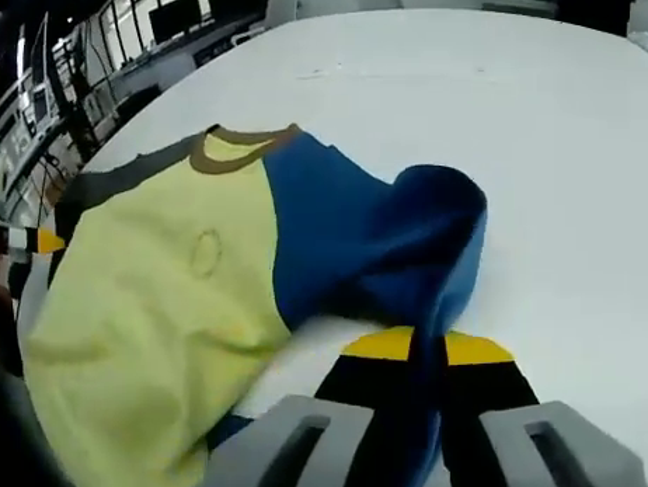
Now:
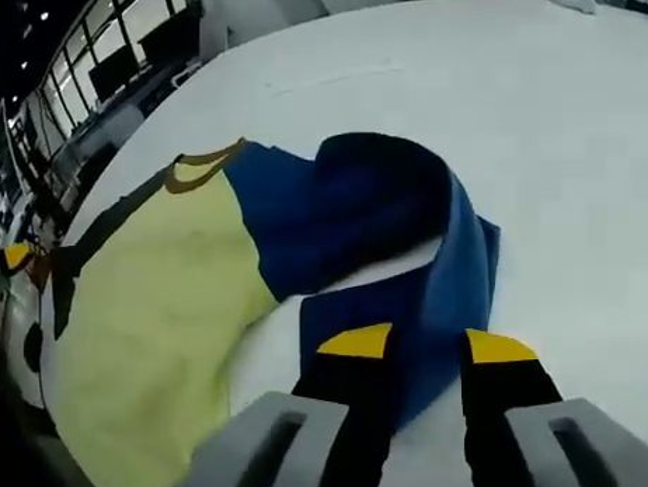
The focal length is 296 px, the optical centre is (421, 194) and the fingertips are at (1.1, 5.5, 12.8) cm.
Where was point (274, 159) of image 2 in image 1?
[329, 162]
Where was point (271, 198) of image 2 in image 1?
[313, 206]
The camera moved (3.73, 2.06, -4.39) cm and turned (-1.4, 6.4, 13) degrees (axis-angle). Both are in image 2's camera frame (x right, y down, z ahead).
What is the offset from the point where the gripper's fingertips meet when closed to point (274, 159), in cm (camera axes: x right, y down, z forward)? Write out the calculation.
Same point in image 1: (329, 162)
Lens distortion: too large to triangulate
Depth by eye ≈ 25.2 cm
Right of the camera ≈ -13.8 cm
Down from the camera ≈ -3.3 cm
From the fingertips = (right, down, depth) - fingertips = (-13.8, -3.3, 25.2) - (1.1, 5.5, 12.8) = (-14.9, -8.8, 12.4) cm
If I closed now, would that point be between the fingertips? no
